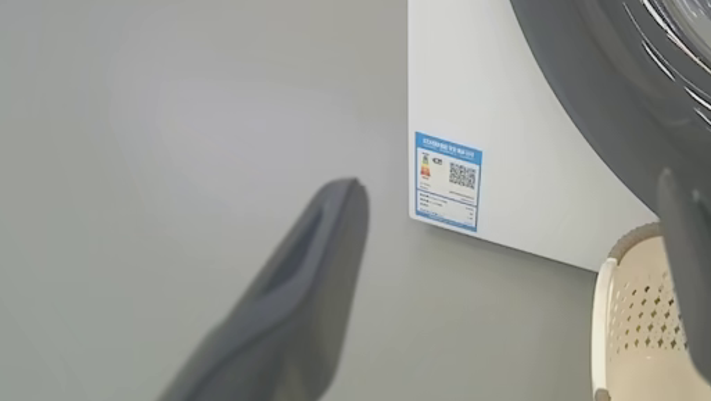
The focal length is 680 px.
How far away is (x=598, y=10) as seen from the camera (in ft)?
1.441

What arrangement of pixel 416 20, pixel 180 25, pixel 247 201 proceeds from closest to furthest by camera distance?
pixel 416 20 → pixel 247 201 → pixel 180 25

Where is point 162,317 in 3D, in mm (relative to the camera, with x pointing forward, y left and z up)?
(685, 165, -102)

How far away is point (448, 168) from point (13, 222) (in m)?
0.449

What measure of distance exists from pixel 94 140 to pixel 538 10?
59.9 centimetres

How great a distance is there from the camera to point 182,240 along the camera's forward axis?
754mm

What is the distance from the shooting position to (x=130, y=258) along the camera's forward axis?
0.739m

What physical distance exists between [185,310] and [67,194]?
0.221 meters

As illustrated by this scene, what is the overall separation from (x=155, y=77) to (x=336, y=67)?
231 millimetres

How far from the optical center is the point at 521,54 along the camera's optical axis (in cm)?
52.6

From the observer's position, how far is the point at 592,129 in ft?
1.615

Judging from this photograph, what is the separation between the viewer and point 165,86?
0.953 meters

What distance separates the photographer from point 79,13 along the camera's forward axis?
3.617 feet

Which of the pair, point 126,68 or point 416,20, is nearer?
point 416,20

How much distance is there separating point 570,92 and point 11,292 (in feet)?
1.776

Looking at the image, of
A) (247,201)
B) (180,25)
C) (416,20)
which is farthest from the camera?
(180,25)

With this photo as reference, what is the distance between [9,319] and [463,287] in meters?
0.402

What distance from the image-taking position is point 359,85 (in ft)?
3.079

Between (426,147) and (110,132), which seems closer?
(426,147)

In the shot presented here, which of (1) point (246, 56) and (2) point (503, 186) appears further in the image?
(1) point (246, 56)

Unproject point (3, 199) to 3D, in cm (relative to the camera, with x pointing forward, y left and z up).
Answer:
(81.6, 35.6, 0.5)

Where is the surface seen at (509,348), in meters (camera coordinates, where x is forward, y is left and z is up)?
(0.621, -0.140, -0.136)

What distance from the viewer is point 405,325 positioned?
65.3 centimetres
